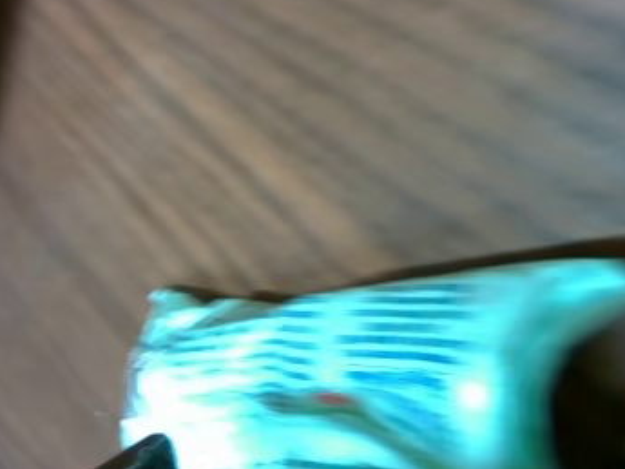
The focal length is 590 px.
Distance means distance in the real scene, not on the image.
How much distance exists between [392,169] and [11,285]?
6.52 inches

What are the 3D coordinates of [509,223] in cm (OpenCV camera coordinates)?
(3.4, -0.2, 9.9)

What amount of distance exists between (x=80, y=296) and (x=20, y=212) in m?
0.039

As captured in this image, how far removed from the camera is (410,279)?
0.373ft

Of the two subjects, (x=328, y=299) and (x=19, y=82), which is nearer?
(x=328, y=299)

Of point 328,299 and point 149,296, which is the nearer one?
point 328,299

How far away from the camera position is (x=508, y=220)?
0.099m

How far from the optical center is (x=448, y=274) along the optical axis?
0.108 meters

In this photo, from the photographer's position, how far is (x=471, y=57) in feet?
0.324

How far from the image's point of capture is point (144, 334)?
6.86 inches

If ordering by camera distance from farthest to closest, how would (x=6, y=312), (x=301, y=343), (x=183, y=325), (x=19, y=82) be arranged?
1. (x=6, y=312)
2. (x=19, y=82)
3. (x=183, y=325)
4. (x=301, y=343)

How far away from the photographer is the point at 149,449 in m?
0.089

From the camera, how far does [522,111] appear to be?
3.71 inches

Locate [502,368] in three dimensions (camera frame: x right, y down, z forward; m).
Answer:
(0.028, 0.020, 0.083)

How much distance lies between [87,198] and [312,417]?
0.355ft

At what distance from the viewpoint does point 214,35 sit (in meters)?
0.138

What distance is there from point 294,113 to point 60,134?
92 millimetres

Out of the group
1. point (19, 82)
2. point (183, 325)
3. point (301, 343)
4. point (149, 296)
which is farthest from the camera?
point (19, 82)

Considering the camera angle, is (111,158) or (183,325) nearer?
(183,325)

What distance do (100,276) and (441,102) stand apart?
0.123 m

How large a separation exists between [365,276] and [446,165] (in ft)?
0.097

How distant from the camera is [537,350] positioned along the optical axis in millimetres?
84

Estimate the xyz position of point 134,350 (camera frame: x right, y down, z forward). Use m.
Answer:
(-0.051, 0.034, 0.179)
